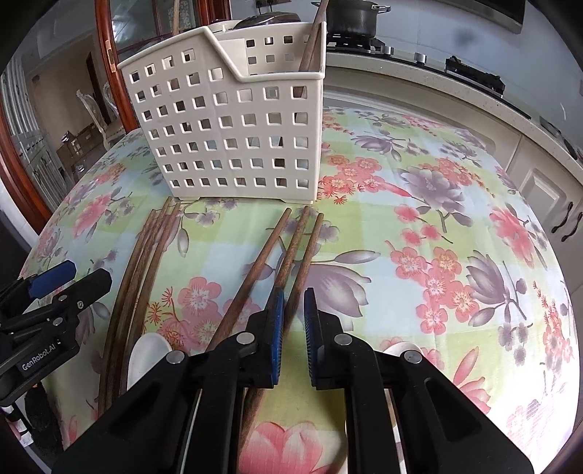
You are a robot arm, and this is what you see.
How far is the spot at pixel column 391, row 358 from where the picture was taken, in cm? 6.6
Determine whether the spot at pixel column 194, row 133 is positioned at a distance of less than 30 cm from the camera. Yes
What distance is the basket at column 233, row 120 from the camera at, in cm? 13.1
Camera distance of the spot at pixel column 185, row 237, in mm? 172
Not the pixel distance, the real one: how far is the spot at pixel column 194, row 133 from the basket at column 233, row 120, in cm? 3.4
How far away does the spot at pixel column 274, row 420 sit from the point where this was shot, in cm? 9.1
